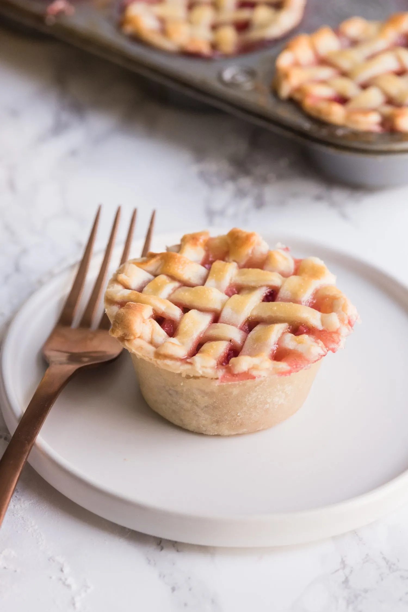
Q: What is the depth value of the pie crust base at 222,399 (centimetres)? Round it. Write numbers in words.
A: Thirty-three centimetres
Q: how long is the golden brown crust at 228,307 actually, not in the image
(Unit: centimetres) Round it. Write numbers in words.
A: Eight centimetres
